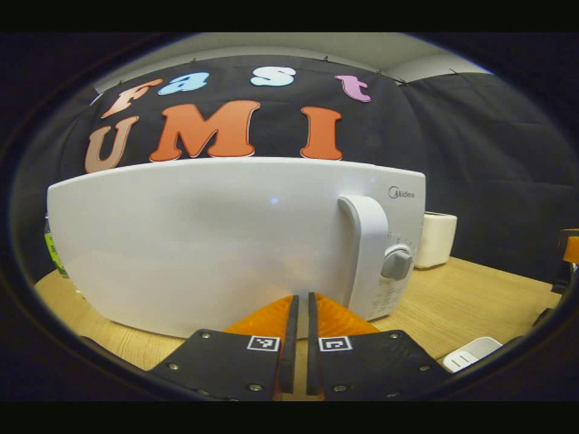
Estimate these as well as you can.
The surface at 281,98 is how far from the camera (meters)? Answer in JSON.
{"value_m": 0.501}
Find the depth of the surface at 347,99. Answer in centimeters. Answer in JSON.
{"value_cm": 48.3}
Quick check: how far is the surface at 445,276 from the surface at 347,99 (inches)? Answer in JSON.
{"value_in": 24.2}
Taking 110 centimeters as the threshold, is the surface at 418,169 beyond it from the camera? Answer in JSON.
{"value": false}
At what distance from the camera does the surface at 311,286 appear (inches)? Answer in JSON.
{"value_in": 5.6}
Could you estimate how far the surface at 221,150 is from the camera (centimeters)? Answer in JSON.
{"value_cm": 55.5}
